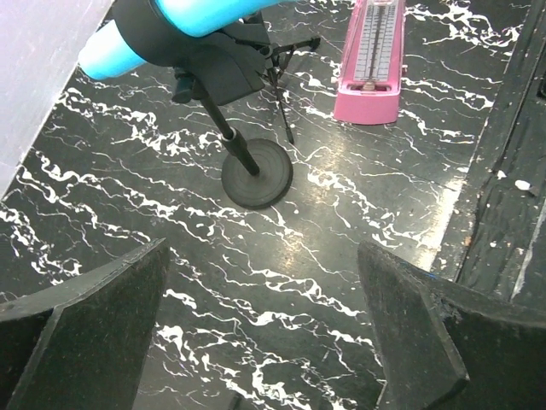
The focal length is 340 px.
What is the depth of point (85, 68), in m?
0.254
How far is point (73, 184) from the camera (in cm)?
57.9
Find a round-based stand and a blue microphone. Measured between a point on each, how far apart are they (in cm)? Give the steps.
Round-based stand: pixel (260, 191), depth ≈ 49.5 cm
Blue microphone: pixel (107, 57), depth ≈ 23.4 cm
Offset in the image plane ≈ 13.2 cm
Depth offset = 49.5 - 23.4 = 26.1 cm
Distance = sqrt(offset in the image plane^2 + depth offset^2) = sqrt(13.2^2 + 26.1^2) = 29.2 cm
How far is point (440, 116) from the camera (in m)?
0.482
